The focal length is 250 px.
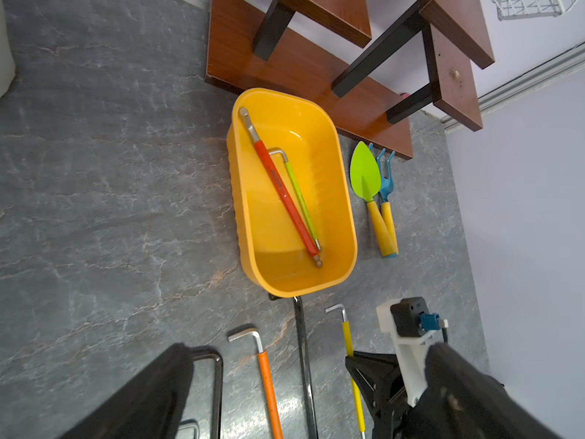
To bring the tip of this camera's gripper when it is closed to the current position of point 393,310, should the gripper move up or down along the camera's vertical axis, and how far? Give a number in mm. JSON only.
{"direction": "down", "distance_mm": 38}

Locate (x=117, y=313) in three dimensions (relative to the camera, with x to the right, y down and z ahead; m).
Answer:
(-0.172, 0.087, 0.252)

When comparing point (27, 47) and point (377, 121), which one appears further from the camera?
point (377, 121)

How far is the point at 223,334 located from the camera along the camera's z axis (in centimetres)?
29.8

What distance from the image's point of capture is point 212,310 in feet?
0.97

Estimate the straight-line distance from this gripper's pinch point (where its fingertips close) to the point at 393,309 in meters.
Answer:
0.19

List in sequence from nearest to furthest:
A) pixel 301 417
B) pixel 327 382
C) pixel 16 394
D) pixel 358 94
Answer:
pixel 16 394 < pixel 301 417 < pixel 327 382 < pixel 358 94

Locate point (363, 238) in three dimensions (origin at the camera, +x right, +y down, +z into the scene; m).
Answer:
(0.133, 0.033, 0.449)

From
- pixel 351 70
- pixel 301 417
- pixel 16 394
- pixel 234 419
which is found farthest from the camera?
pixel 351 70

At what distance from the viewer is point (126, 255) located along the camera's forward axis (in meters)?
0.26

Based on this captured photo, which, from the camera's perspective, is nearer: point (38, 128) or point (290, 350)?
point (38, 128)

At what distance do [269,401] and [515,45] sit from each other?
78.9 centimetres

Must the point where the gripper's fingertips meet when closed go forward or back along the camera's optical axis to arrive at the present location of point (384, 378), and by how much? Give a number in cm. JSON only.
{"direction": "forward", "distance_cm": 16.4}

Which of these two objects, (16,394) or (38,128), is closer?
(16,394)

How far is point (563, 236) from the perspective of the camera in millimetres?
534

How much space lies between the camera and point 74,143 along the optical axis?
0.26 meters

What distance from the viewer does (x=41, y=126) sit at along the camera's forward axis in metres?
0.25

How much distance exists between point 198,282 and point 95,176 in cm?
14.7

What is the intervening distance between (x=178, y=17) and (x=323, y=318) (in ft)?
1.46

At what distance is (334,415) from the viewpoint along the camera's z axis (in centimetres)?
35.4

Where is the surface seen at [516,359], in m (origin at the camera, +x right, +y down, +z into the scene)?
(0.553, 0.322, 0.583)

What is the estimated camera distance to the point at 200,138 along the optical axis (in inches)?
12.79

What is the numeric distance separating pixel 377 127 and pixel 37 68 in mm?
502

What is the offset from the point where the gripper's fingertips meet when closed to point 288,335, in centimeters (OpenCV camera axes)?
(-1.0, 9.9, 24.4)

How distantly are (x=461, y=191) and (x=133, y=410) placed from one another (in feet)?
2.74

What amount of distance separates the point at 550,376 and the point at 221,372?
2.424 ft

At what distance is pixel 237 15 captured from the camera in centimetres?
37.2
